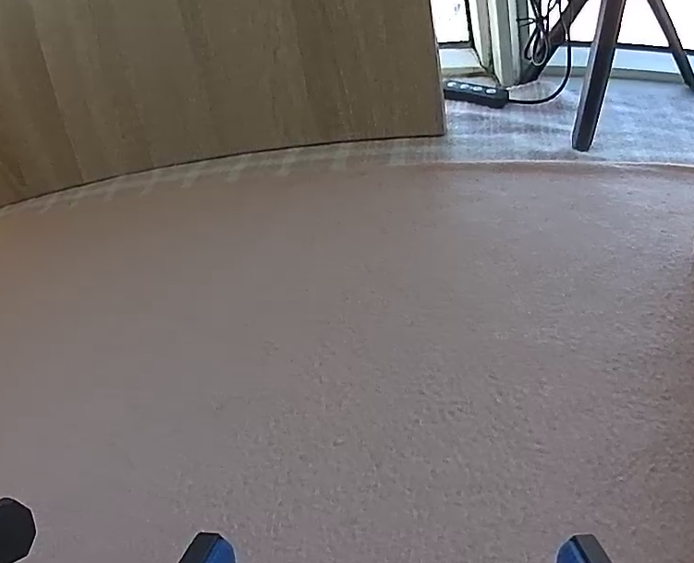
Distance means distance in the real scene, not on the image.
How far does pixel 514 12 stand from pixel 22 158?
53.6cm

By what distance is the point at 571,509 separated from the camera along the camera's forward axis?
0.700ft

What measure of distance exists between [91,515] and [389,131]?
0.370 metres

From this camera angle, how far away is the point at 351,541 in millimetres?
226

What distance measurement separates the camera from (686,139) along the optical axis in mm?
411

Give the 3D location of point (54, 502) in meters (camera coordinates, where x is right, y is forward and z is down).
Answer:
(-0.170, 0.277, 0.117)

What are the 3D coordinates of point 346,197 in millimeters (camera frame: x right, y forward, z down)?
(-1, 422, -63)

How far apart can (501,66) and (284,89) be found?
0.675 feet

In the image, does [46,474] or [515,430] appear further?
[46,474]

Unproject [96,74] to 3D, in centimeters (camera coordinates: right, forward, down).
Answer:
(-24.6, 50.3, -21.5)

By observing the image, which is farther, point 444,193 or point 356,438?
point 444,193

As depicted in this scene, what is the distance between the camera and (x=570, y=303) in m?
0.299

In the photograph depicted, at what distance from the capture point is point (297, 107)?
484mm

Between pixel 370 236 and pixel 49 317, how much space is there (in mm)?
259

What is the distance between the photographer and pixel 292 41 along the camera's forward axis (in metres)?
0.451

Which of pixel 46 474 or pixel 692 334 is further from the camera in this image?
pixel 46 474

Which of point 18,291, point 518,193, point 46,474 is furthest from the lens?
point 18,291

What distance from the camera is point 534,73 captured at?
1.641ft

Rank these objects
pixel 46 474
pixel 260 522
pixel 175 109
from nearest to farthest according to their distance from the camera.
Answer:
pixel 260 522 < pixel 46 474 < pixel 175 109

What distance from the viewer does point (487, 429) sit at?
0.829 ft

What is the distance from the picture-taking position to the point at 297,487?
0.252m

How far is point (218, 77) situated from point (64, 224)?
0.209 m

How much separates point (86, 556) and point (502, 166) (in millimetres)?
374
